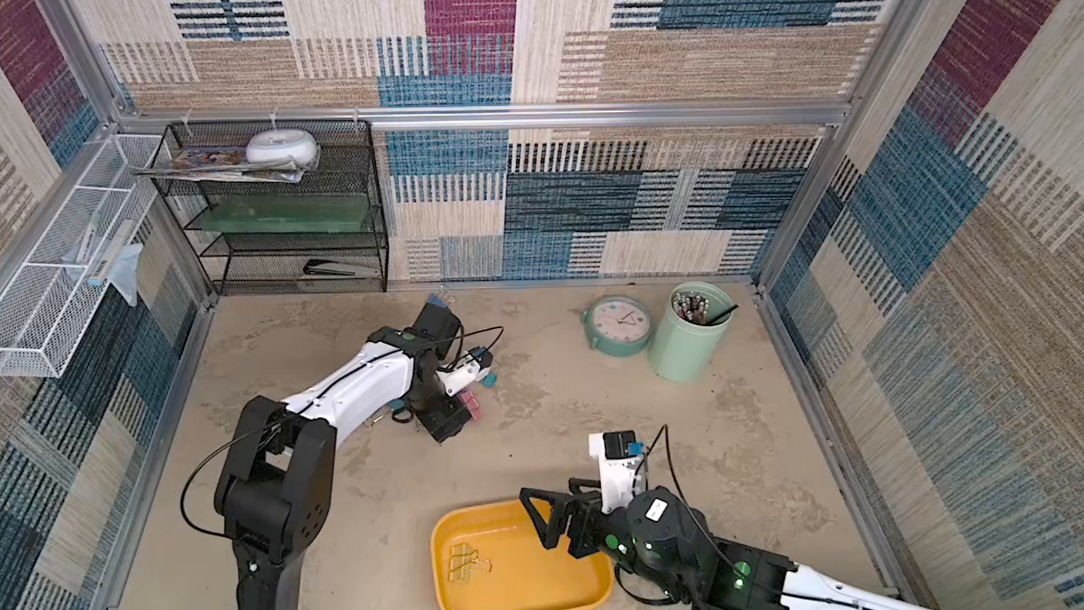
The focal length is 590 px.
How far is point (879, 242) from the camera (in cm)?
92.8
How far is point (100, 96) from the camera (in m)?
0.902
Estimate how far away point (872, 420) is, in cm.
96.1
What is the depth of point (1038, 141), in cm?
66.6
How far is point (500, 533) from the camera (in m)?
0.893
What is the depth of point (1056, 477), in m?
0.657
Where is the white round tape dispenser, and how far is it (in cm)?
(274, 148), 91.0 cm
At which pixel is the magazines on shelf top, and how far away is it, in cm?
(222, 162), 93.3 cm
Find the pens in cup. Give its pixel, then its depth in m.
(696, 309), 0.951 m
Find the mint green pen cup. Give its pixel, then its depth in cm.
(683, 351), 103.3 cm
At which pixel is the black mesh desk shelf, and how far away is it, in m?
(292, 207), 1.093 m
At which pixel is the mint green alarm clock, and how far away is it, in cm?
(613, 326), 112.5 cm
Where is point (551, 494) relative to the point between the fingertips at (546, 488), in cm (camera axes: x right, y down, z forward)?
-0.6, -1.5, -8.8
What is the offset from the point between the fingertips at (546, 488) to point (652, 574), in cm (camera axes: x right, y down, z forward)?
9.1, 5.4, -14.4
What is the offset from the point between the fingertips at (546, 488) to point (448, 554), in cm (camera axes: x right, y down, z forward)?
-13.0, 12.7, 11.2
